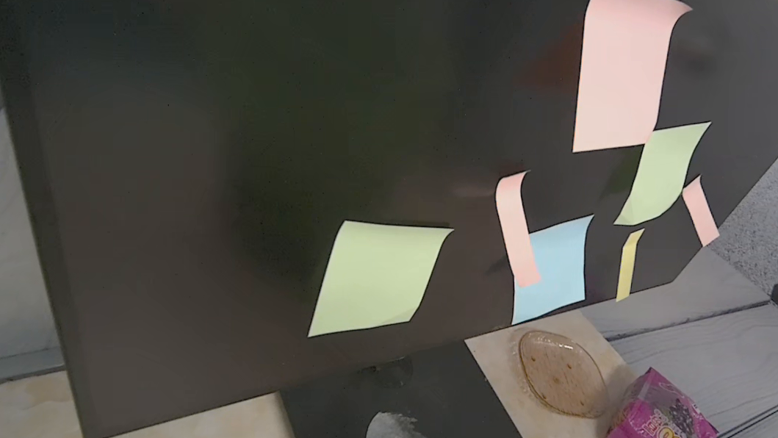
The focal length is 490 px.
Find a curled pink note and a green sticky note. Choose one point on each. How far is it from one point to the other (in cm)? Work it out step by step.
Curled pink note: at (508, 189), depth ≈ 31.1 cm
Green sticky note: at (380, 256), depth ≈ 29.4 cm
Gap in the image plane ≈ 8.7 cm
Depth gap = 31.1 - 29.4 = 1.7 cm
Total distance = √(gap in the image plane² + depth gap²) = √(8.7² + 1.7²) = 8.9 cm
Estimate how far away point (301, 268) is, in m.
0.266
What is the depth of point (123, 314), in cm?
22.5
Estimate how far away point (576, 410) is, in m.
0.666
